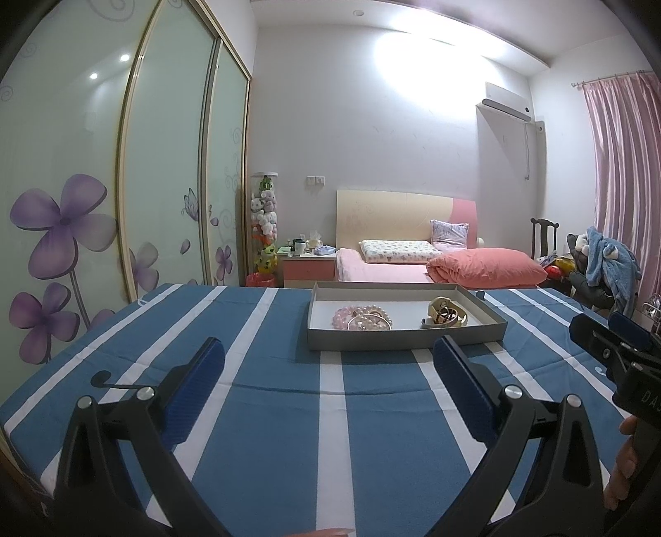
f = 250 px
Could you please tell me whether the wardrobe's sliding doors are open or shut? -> The wardrobe's sliding doors appear to be shut.
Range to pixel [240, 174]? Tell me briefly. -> 2.14 metres from the camera.
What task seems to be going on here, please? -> Sorting or handling jewellery in a tray
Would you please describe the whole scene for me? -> This is a bedroom with a striped cloth in the foreground, on which a shallow tray holds some jewellery. Behind it are a bed with pink bedding, a small bedside cabinet and a chair piled with clothes and soft items. Frosted doors with purple flowers line the left side, and a pink curtain hangs on the right.
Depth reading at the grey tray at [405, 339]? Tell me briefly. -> 0.34 metres or so.
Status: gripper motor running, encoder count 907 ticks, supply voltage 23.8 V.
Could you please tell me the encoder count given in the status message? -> 907 ticks
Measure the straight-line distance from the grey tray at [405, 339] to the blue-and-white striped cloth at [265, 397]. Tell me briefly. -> Straight line: 0.20 metres.
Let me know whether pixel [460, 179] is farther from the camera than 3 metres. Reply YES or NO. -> NO
